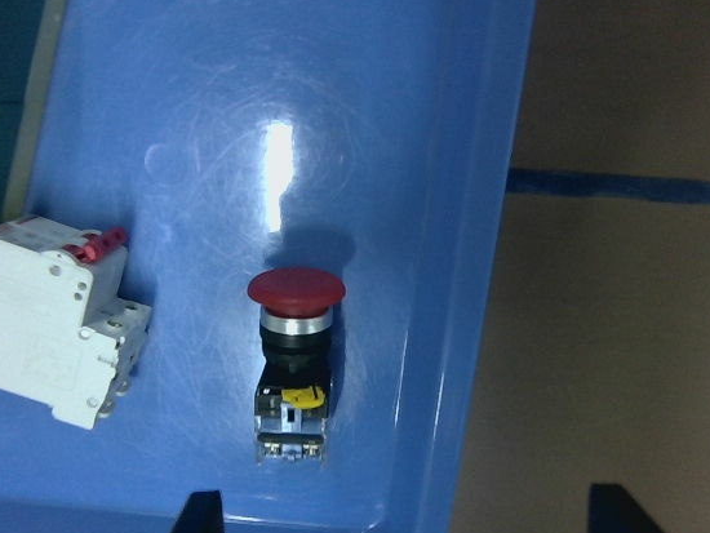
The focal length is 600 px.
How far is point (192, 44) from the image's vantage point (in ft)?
0.65

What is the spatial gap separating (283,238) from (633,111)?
0.425ft

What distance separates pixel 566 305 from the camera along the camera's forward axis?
0.23 m

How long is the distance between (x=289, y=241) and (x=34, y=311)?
0.287 feet

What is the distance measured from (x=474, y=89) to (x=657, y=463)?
17.9 cm

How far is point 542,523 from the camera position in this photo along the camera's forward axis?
0.861 feet

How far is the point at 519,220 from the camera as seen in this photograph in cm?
21.8

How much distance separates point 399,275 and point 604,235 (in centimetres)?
7.7

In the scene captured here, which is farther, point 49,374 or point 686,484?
point 686,484

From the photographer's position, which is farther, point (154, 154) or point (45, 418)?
point (45, 418)

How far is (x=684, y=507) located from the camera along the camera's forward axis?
0.26 meters

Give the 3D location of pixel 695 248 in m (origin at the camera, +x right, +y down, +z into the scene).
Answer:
(0.126, -0.007, 0.221)

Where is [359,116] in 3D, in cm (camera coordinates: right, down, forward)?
(0.2, -5.1, 20.4)

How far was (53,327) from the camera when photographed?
7.74 inches

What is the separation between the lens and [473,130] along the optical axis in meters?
0.19

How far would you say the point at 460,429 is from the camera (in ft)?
0.71

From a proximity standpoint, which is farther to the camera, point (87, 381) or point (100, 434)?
point (100, 434)

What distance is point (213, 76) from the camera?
20.1cm

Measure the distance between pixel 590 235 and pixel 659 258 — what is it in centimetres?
2.8

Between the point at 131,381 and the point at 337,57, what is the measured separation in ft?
0.48

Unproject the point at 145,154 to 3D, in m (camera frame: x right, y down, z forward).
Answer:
(-0.073, -0.039, 0.209)
